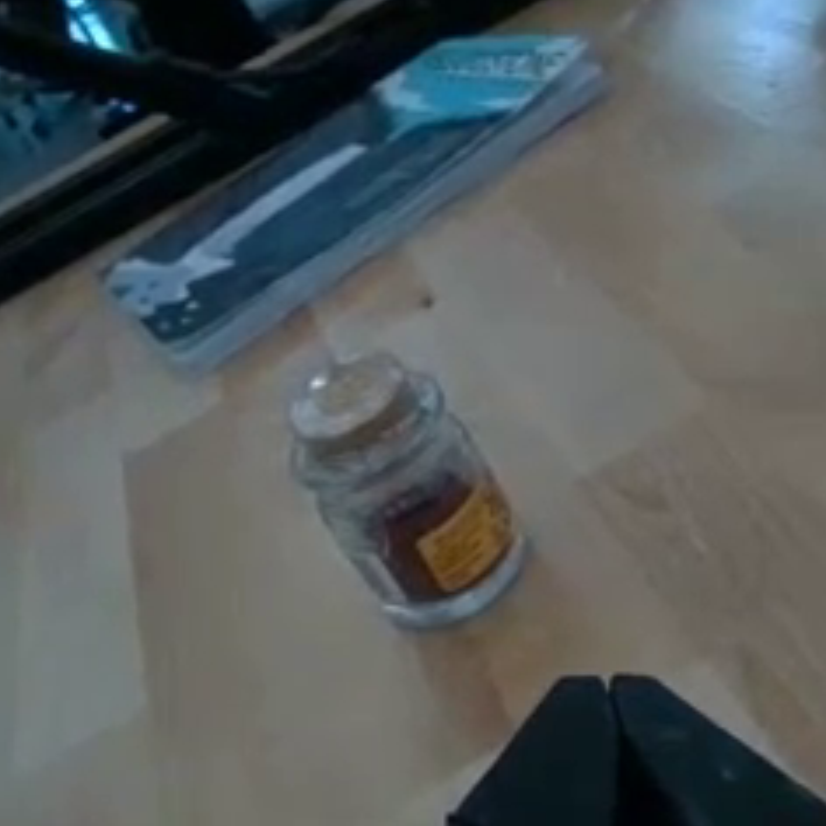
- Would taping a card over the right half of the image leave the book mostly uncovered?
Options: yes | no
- yes
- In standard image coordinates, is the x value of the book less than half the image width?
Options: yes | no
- yes
